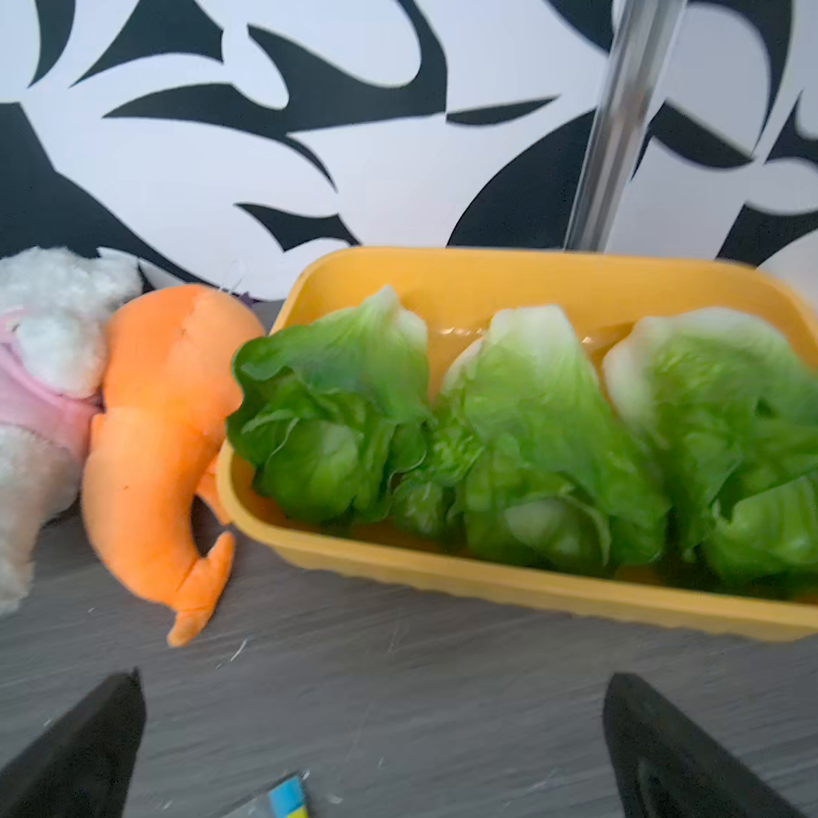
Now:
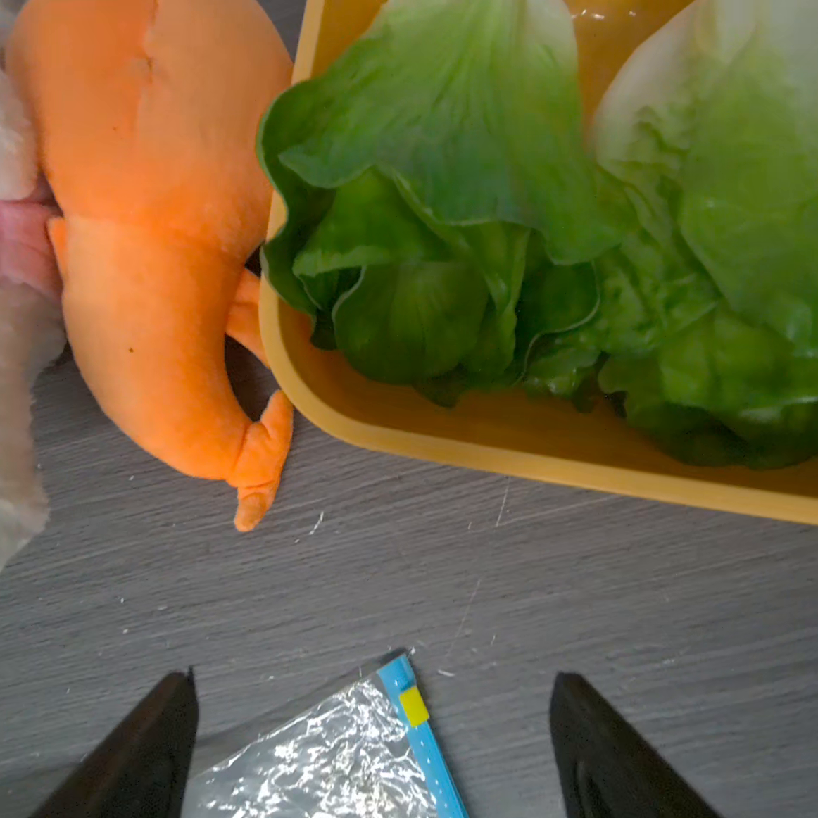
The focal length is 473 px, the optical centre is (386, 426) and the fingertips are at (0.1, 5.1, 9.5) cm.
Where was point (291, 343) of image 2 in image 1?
[236, 483]
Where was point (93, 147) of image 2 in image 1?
[138, 369]
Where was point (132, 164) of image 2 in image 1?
[159, 378]
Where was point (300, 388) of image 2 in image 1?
[238, 509]
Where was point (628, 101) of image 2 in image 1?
[457, 367]
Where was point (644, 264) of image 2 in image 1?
[452, 434]
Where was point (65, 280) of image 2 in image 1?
[92, 449]
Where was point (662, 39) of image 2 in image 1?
[476, 342]
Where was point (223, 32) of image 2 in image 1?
[230, 323]
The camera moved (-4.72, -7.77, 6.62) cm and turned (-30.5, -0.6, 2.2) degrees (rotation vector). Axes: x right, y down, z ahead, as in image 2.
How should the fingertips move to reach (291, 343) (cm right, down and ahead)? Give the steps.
Match in image 1: (236, 483)
Lens distortion: small, but non-square pixels can throw off triangulation
Depth ≈ 17.6 cm
Right of the camera ≈ -3.5 cm
Down from the camera ≈ -2.9 cm
From the fingertips = (right, down, depth) − fingertips = (-3.5, -2.9, 17.6) − (0.1, 5.1, 9.5) = (-3.6, -8.0, 8.1) cm
Between the fingers? no
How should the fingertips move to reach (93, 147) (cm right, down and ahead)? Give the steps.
Match in image 1: (138, 369)
Lens distortion: small, but non-square pixels can throw off triangulation
Depth ≈ 17.4 cm
Right of the camera ≈ -10.7 cm
Down from the camera ≈ -9.6 cm
From the fingertips = (right, down, depth) − fingertips = (-10.7, -9.6, 17.4) − (0.1, 5.1, 9.5) = (-10.8, -14.7, 7.9) cm
Between the fingers? no
